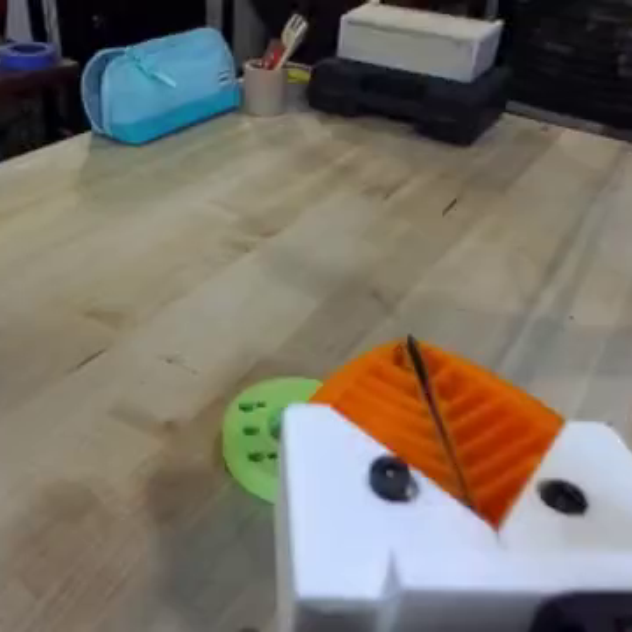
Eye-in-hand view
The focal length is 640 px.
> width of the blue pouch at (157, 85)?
Around 107 mm.
